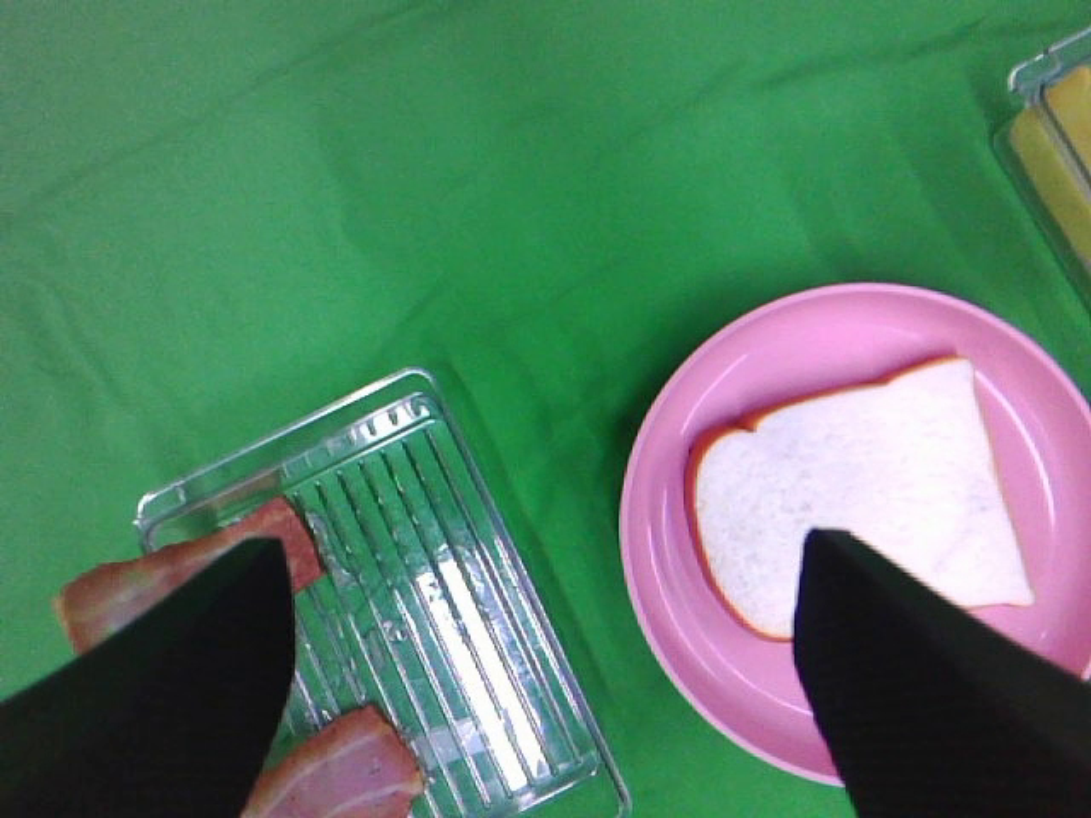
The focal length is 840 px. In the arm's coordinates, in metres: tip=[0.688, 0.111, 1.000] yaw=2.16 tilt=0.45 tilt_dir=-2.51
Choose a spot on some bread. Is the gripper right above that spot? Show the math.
Bread: pixel (883, 460)
Where the gripper would land: (539, 490)
Gap right in the image ~ 0.146 m
Gap up in the image ~ 0.017 m
Image right, in the arm's axes = (cos(yaw), sin(yaw)) = (cos(2.16), sin(2.16)) = (-0.556, 0.831)
Image up, in the arm's axes = (-sin(yaw), cos(yaw)) = (-0.831, -0.556)
Move = gap right * image right + gap up * image up = 0.146 * (-0.556, 0.831) + 0.017 * (-0.831, -0.556) = (-0.095, 0.112) m
Goal = tip + move = (0.688, 0.111) + (-0.095, 0.112) = (0.593, 0.223) m
Length of the move = sqrt((-0.095)**2 + 0.112**2) = 0.147 m
Lined up (within 0.02 m)? 0.147 >= 0.02, so no
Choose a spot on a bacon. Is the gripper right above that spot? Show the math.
Bacon: pixel (111, 595)
Where the gripper would land: (539, 490)
Gap right in the image ~ -0.156 m
Gap up in the image ~ -0.037 m
Image right, in the arm's axes = (cos(yaw), sin(yaw)) = (cos(2.16), sin(2.16)) = (-0.556, 0.831)
Image up, in the arm's axes = (-sin(yaw), cos(yaw)) = (-0.831, -0.556)
Move = gap right * image right + gap up * image up = -0.156 * (-0.556, 0.831) + (-0.037) * (-0.831, -0.556) = (0.117, -0.109) m
Goal = tip + move = (0.688, 0.111) + (0.117, -0.109) = (0.805, 0.002) m
Length of the move = sqrt(0.117**2 + (-0.109)**2) = 0.160 m
Lined up (within 0.02 m)? 0.160 >= 0.02, so no
